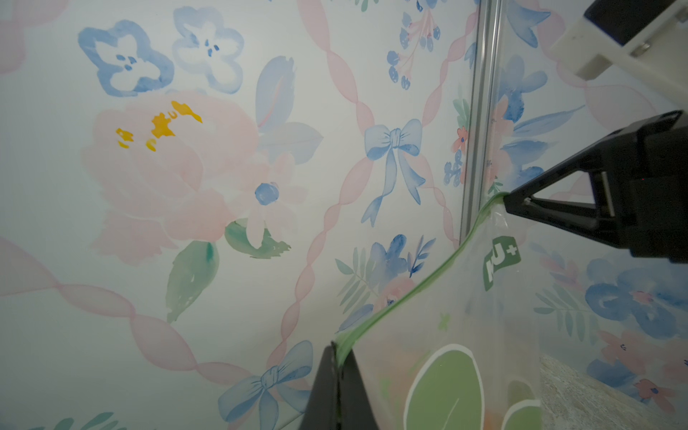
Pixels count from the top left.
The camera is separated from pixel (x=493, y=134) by 0.527 meters.
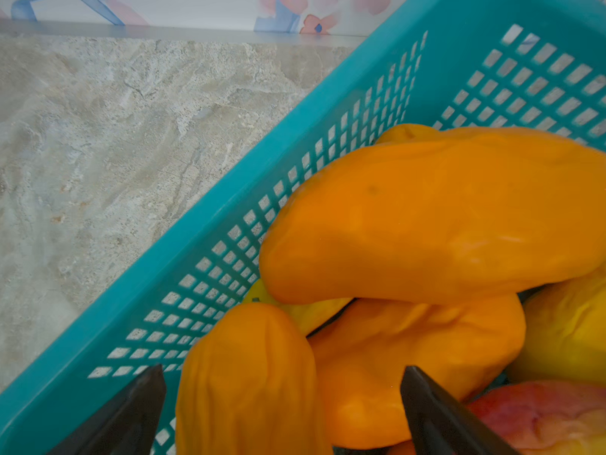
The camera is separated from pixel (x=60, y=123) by 0.240 meters.
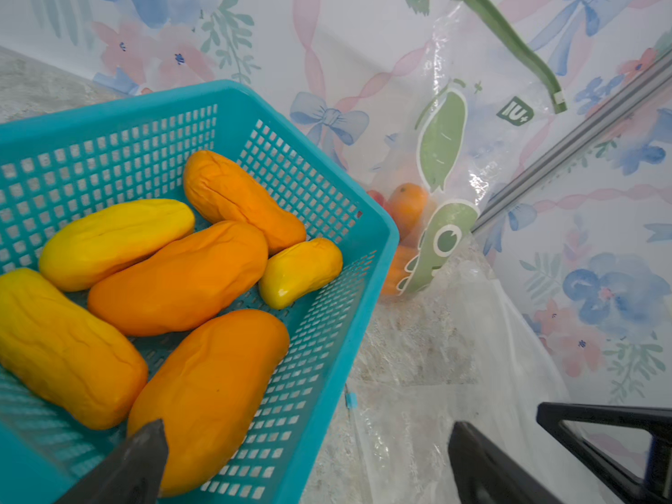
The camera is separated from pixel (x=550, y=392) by 0.575 meters.
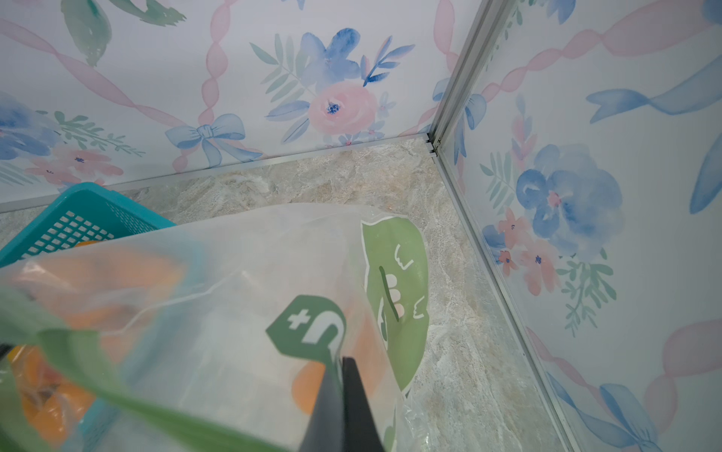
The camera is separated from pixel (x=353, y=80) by 0.473 meters.
